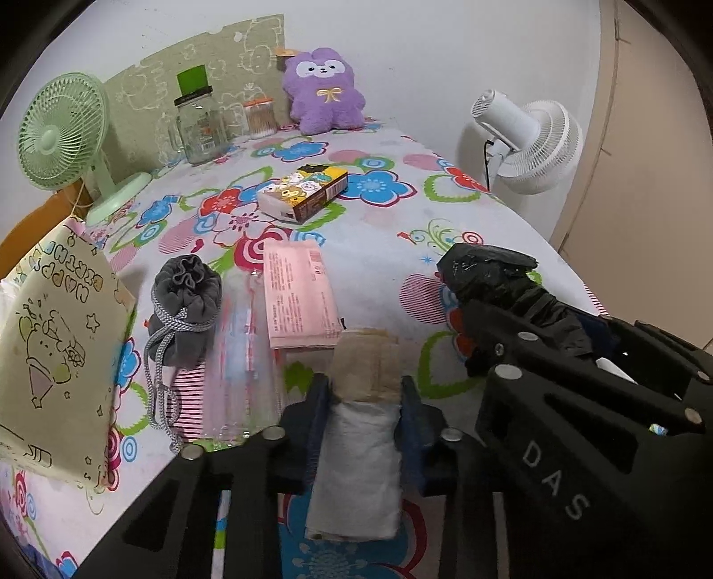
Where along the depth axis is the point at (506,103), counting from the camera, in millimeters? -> ~407 mm.
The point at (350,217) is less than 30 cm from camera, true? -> Yes.
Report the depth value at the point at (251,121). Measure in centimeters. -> ~41 cm.
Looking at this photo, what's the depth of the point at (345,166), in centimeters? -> ~29 cm.
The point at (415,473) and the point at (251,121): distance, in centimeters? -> ~58 cm.
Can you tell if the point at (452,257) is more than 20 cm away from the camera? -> No.
